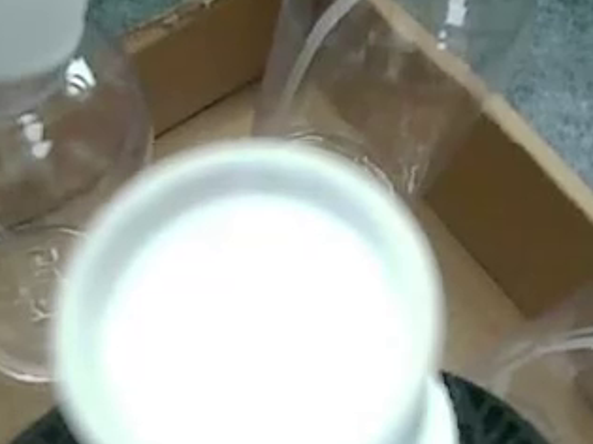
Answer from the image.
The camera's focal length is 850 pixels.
Find the distance between the capped bottle @ <260, 348> and the camera. Reply in plain English.

The capped bottle @ <260, 348> has a depth from the camera of 0.073m.

How far does the point at <29, 345> lie from the point of view of this shot? Reply in plain English.

The z-distance from the camera to the point at <29, 345> is 0.153m.

What's the distance to the point at <452, 100> from the camera position? Reply in plain English.

The point at <452, 100> sits 0.137m from the camera.

